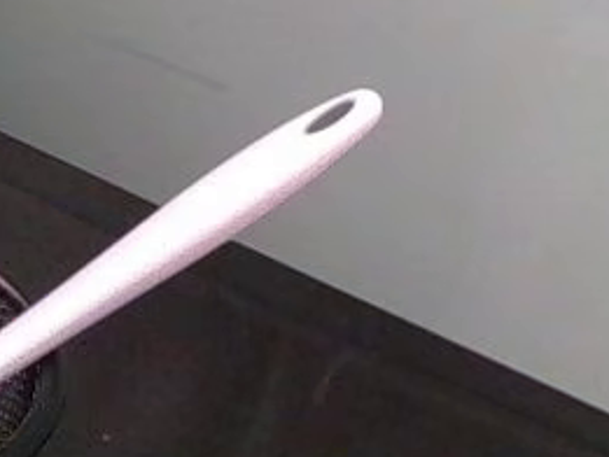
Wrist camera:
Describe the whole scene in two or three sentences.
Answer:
A pale, pinkish-white handle with an oval hole near its rounded tip extends diagonally up from the lower left. Behind it, a plain grey surface fills the upper right and a very dark surface fills the lower left, meeting along a slanted edge. Part of a dark, rounded object is visible at the left edge.
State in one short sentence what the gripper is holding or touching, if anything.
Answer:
No gripper can be clearly seen, so nothing is visibly being held or touched by one.
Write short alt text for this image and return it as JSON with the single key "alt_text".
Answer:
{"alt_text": "A pale handle with an oval hole in its end, set against dark and grey surfaces."}
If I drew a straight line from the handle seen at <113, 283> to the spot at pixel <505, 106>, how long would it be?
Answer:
563 millimetres
